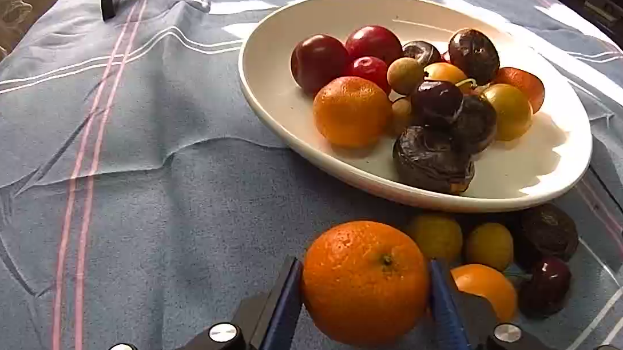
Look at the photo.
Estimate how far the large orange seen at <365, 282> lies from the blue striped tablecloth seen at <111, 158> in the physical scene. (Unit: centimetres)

Around 17.7 centimetres.

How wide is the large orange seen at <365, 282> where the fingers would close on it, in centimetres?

Around 4.1 centimetres.

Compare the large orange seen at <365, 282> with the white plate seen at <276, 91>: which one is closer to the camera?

The large orange.

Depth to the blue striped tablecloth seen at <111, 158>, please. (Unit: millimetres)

Around 175 millimetres.

